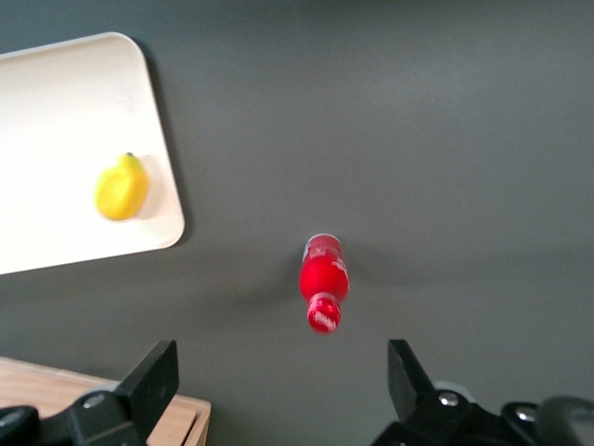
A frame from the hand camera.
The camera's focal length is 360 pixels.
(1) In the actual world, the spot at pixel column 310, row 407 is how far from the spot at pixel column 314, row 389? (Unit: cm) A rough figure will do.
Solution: 3 centimetres
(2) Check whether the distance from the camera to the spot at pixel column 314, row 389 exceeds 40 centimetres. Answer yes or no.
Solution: Yes
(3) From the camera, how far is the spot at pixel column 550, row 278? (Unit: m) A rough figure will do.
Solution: 0.47 metres
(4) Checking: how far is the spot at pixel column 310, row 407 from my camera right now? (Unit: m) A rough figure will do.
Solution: 0.51 metres
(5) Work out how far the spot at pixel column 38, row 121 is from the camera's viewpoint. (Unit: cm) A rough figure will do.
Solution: 44 centimetres
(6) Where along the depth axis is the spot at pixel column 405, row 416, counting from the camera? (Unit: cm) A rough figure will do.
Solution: 11 centimetres
